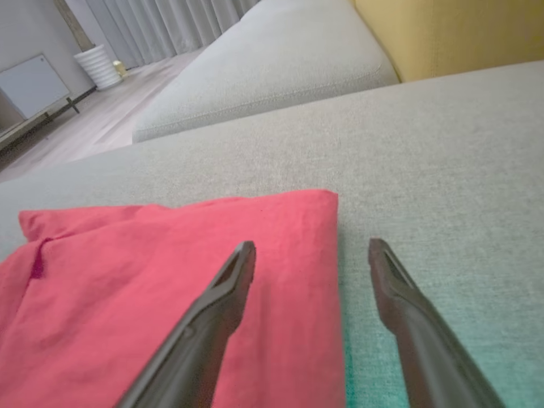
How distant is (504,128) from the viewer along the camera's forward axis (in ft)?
0.611

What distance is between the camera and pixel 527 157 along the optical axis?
0.518ft

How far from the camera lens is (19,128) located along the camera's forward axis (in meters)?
2.163

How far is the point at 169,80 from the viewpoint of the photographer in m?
2.633

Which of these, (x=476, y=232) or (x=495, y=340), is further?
(x=476, y=232)

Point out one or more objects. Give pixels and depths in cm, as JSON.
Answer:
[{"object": "low cabinet", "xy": [6, 101], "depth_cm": 214.3}, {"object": "folded garment", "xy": [143, 272], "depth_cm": 13.8}]

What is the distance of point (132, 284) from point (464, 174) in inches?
7.65

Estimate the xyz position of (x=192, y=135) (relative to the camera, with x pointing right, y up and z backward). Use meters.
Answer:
(-0.094, 0.082, -0.359)

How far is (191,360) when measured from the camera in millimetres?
65

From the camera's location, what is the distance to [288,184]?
206 mm

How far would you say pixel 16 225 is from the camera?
0.307m

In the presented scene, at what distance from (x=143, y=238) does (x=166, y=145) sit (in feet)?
0.762

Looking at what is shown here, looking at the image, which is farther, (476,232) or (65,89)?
(65,89)

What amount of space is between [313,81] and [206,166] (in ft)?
1.066

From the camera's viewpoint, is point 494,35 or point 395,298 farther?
point 494,35

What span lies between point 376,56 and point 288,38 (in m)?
0.247

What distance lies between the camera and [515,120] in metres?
0.189

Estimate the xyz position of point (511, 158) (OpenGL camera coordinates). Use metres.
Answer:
(0.153, 0.030, -0.161)
